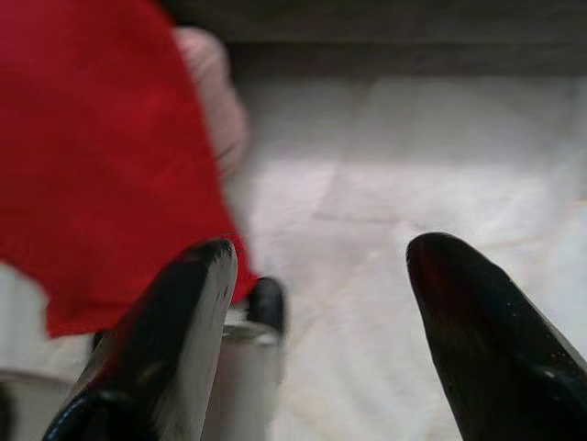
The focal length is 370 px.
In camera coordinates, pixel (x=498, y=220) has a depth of 62.4 cm.
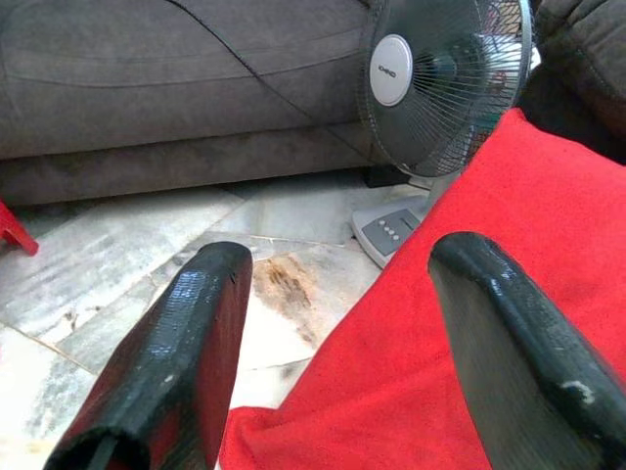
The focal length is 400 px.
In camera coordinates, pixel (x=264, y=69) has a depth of 70.7 cm.
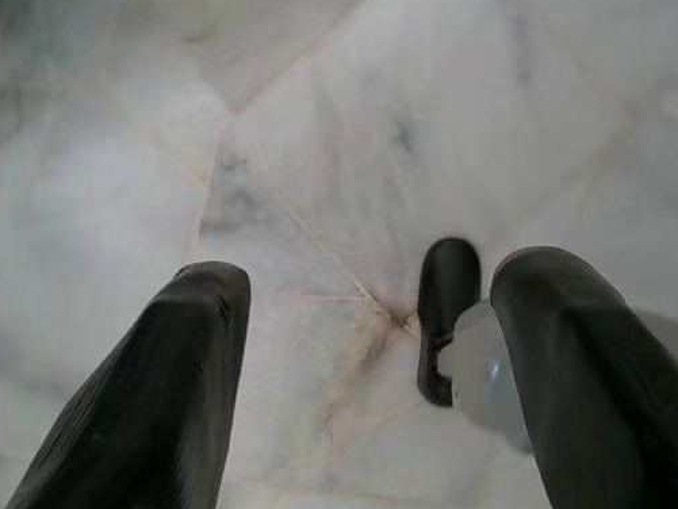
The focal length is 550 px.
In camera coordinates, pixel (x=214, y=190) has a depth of 64.5 cm.
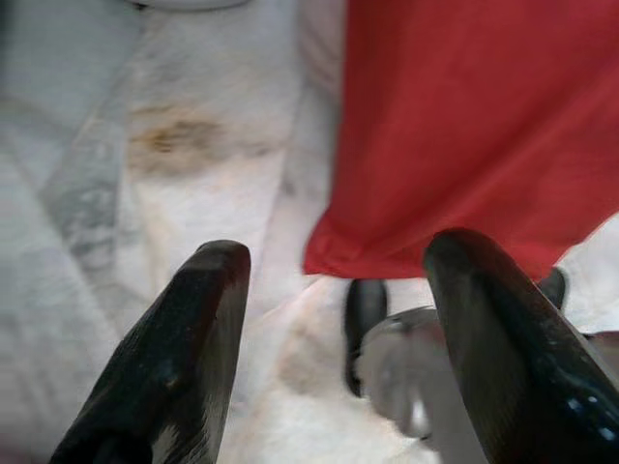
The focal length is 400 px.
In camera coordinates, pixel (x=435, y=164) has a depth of 34.7 cm.
